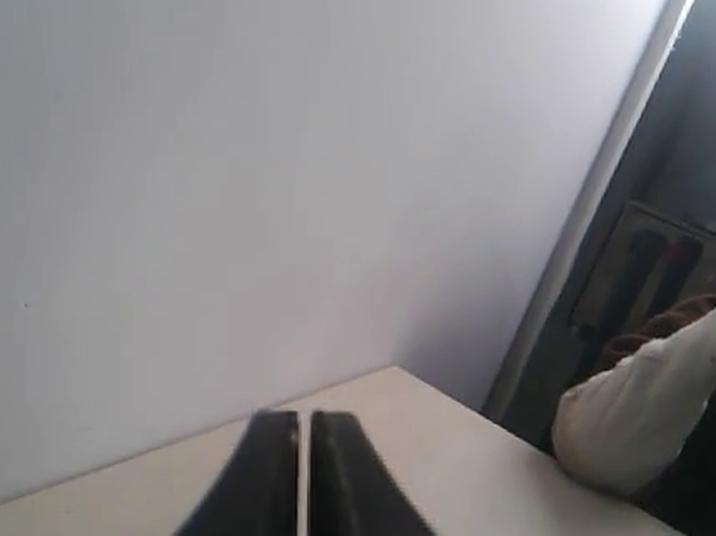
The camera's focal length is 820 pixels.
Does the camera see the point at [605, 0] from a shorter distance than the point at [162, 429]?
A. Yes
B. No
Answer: B. No
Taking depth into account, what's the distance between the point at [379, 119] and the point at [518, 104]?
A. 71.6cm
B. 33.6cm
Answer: B. 33.6cm
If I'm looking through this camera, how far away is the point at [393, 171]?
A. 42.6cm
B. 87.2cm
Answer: B. 87.2cm
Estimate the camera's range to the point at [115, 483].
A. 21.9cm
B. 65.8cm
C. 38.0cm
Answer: B. 65.8cm
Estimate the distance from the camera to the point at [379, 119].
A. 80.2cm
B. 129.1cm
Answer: A. 80.2cm
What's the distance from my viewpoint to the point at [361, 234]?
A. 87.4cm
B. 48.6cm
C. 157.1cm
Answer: A. 87.4cm
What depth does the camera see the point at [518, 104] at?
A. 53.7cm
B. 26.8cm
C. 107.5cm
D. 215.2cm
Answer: C. 107.5cm
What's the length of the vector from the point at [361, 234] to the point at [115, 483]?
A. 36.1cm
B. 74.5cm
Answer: A. 36.1cm
